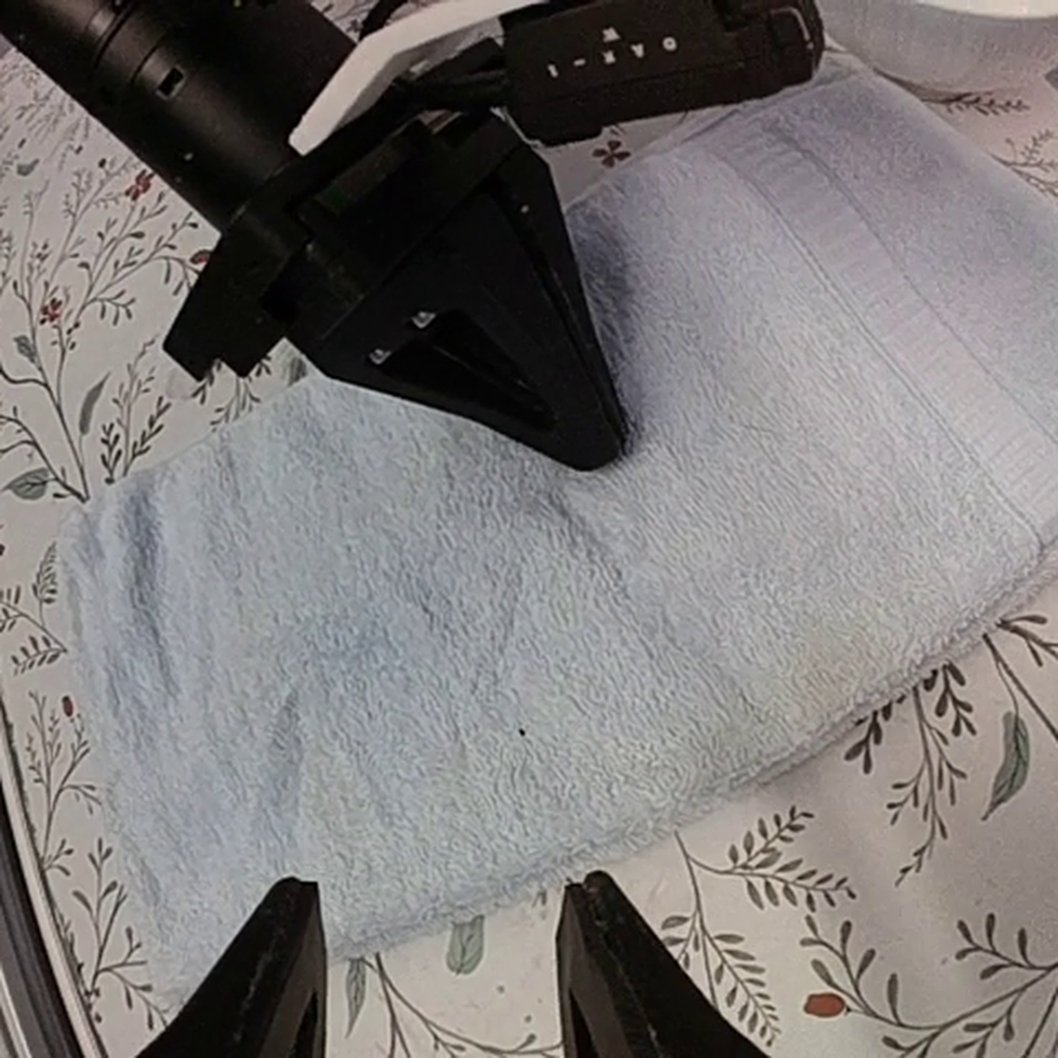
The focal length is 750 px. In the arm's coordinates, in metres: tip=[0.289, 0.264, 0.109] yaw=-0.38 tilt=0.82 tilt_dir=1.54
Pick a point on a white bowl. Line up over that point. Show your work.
White bowl: at (940, 45)
Where the gripper would land: (570, 837)
Offset right in the image: about 0.141 m
Offset up in the image: about 0.197 m
Image right, in the arm's axes = (cos(yaw), sin(yaw)) = (cos(-0.38), sin(-0.38)) = (0.929, -0.371)
Image up, in the arm's axes = (-sin(yaw), cos(yaw)) = (0.371, 0.929)
Move = offset right * image right + offset up * image up = 0.141 * (0.929, -0.371) + 0.197 * (0.371, 0.929) = (0.204, 0.131) m
New position = tip + move = (0.289, 0.264) + (0.204, 0.131) = (0.493, 0.395) m
Length of the move = sqrt(0.204^2 + 0.131^2) = 0.242 m
Lined up to begin with (within 0.02 m)? 0.242 >= 0.02, so no
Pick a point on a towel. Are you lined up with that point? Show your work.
Towel: at (415, 666)
Where the gripper would land: (570, 837)
Offset right in the image: about -0.038 m
Offset up in the image: about 0.047 m
Image right, in the arm's axes = (cos(yaw), sin(yaw)) = (cos(-0.38), sin(-0.38)) = (0.929, -0.371)
Image up, in the arm's axes = (-sin(yaw), cos(yaw)) = (0.371, 0.929)
Move = offset right * image right + offset up * image up = -0.038 * (0.929, -0.371) + 0.047 * (0.371, 0.929) = (-0.018, 0.058) m
New position = tip + move = (0.289, 0.264) + (-0.018, 0.058) = (0.271, 0.322) m
Length of the move = sqrt((-0.018)^2 + 0.058^2) = 0.061 m
Lined up (within 0.02 m)? 0.061 >= 0.02, so no
